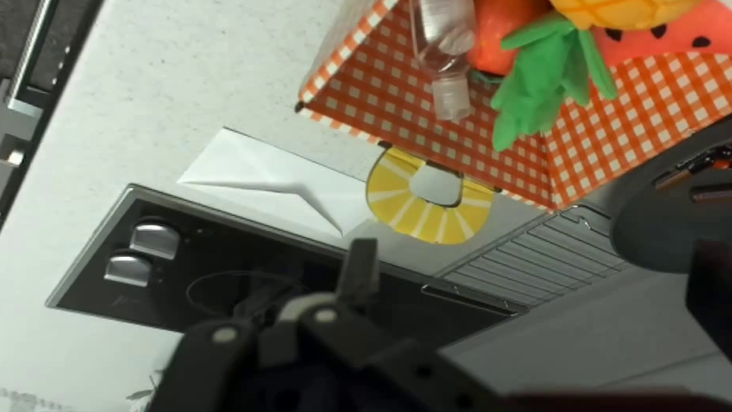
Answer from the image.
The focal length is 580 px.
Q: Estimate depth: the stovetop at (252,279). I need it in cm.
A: About 61.5 cm
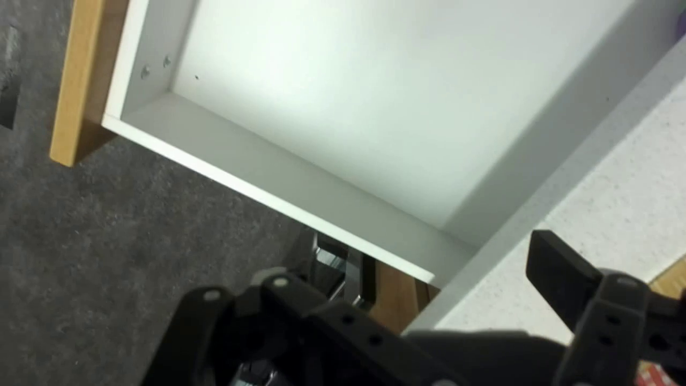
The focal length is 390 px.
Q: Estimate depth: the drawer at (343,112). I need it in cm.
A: About 41.0 cm
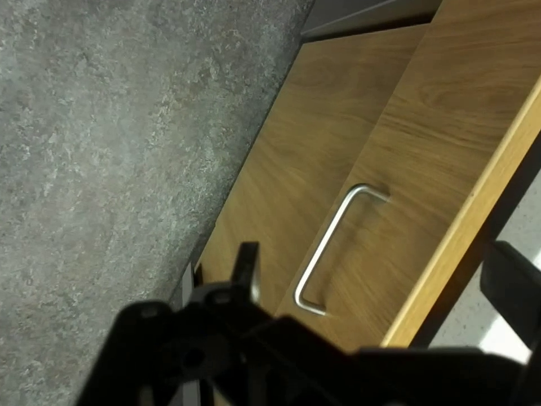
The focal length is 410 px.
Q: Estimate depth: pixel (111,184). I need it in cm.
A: About 101.1 cm
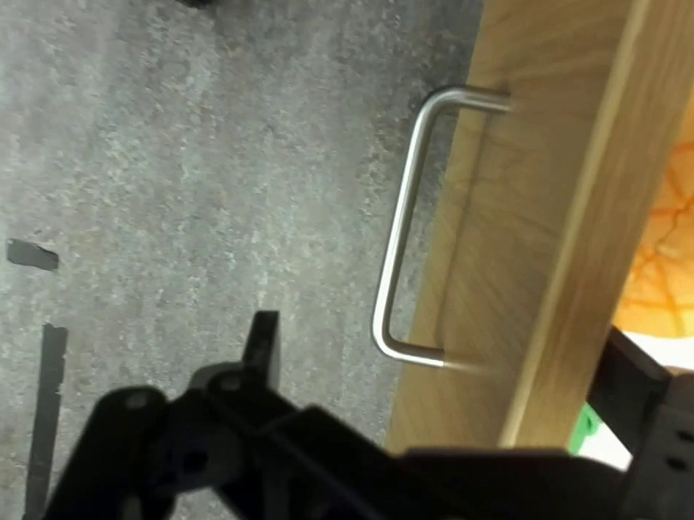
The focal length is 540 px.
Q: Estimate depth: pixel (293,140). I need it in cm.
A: About 94.7 cm
